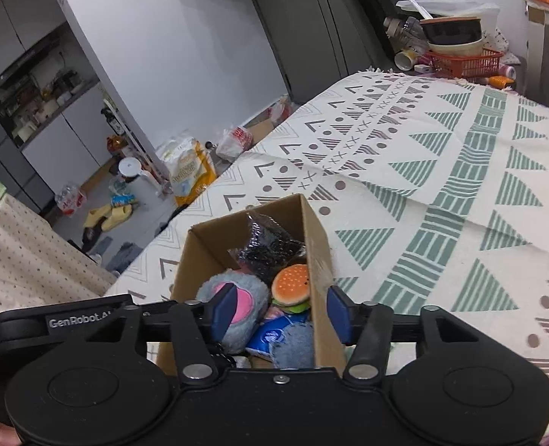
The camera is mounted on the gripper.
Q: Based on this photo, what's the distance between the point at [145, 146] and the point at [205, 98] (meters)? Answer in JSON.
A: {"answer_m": 0.42}
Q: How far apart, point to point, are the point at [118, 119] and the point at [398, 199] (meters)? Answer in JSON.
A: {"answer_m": 1.52}
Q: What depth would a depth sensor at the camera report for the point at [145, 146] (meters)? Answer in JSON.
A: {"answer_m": 1.40}
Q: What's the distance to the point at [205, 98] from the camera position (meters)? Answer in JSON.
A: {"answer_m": 1.35}
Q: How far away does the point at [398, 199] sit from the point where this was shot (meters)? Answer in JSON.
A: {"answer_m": 0.34}
